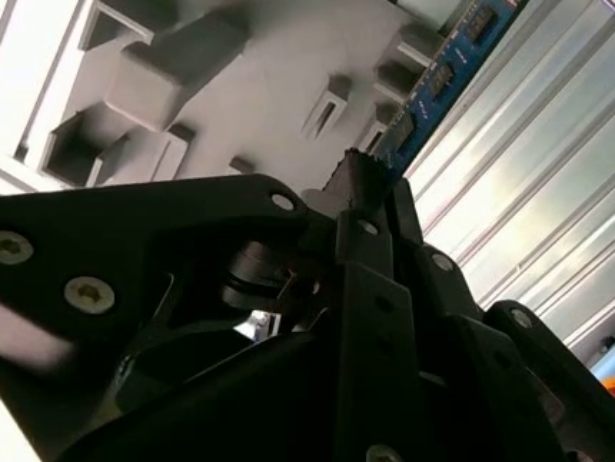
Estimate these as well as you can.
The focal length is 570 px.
What depth does the camera see the stick at [455, 59] at, in metres? Answer: 0.150 m.
depth from camera for pixel [282, 356]
[metres] Answer: 0.084 m.
How far away from the viewer does pixel [285, 79] sit, in metres? Answer: 0.368 m.
Give the depth of pixel [462, 210] relative to the camera. [metres] Answer: 0.405 m.
In this image, which is closer: pixel [574, 133] or pixel [30, 149]? Answer: Pixel [574, 133].
Between pixel [331, 155] and pixel [587, 408], which is at greater depth? Answer: Pixel [331, 155].
How far would I have to move to get from pixel [285, 79] to the stick at [455, 59] in a straight line, in metres? Answer: 0.231 m.
What is the true 3D distance from pixel [331, 155] to pixel [587, 408], in metres? Answer: 0.300 m.
